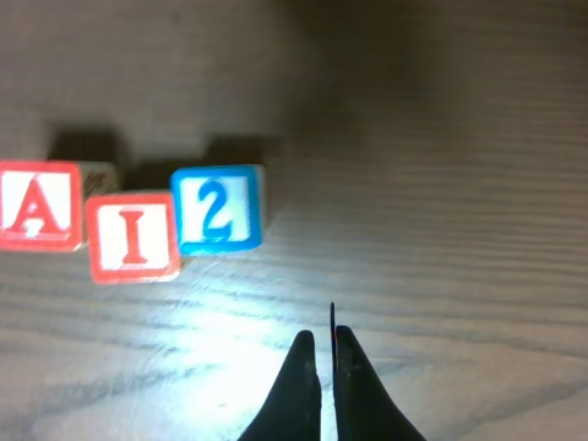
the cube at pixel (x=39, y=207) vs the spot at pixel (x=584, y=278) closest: The cube at pixel (x=39, y=207).
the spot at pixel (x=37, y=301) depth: 17.6 cm.
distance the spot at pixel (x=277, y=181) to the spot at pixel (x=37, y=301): 11.5 cm.
